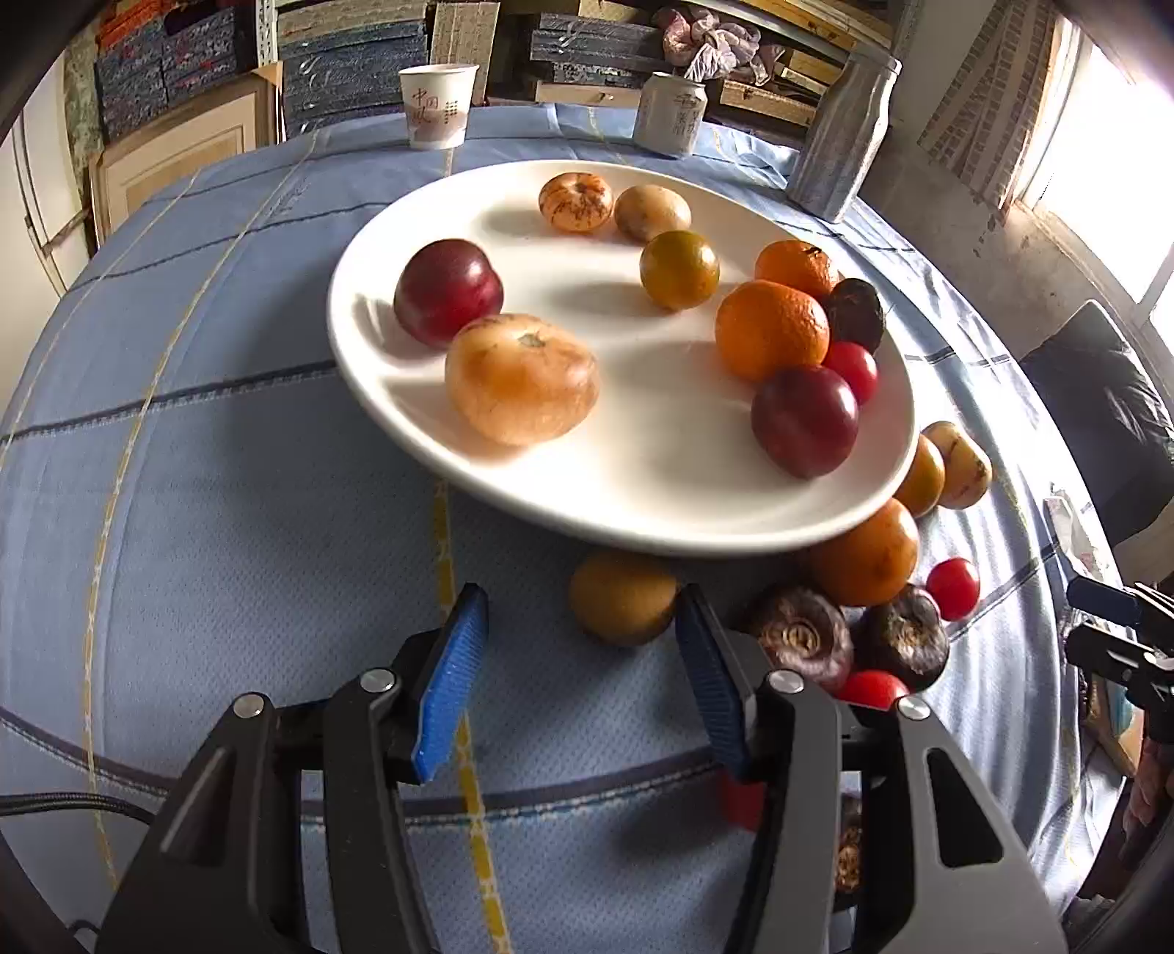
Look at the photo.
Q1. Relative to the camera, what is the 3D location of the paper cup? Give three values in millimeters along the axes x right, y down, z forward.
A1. -128, -323, 276

